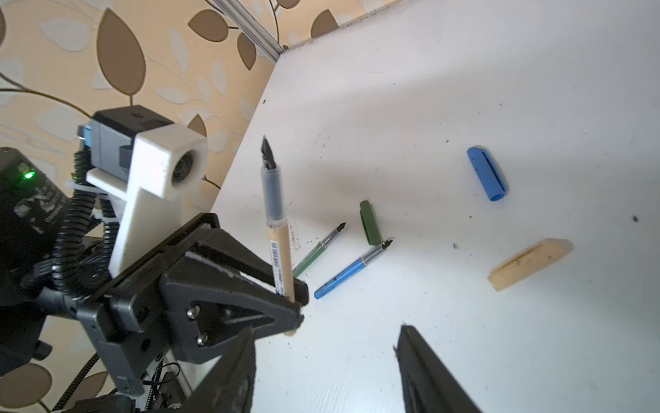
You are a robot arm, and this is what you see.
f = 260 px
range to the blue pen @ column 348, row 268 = 318 mm
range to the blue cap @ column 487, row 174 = 255 mm
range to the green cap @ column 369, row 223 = 323 mm
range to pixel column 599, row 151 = 215 mm
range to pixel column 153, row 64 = 568 mm
